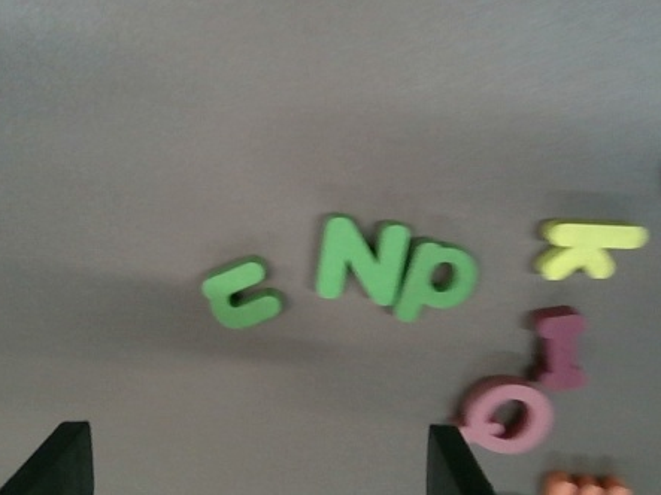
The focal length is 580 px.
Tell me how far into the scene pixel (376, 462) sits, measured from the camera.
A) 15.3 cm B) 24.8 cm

B)

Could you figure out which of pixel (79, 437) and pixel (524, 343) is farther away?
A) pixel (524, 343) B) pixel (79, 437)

A)

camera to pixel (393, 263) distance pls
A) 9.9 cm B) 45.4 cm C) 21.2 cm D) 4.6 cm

C)

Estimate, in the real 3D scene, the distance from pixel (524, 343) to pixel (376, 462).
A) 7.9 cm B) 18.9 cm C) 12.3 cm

A)

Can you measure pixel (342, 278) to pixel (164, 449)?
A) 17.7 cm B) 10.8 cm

B)

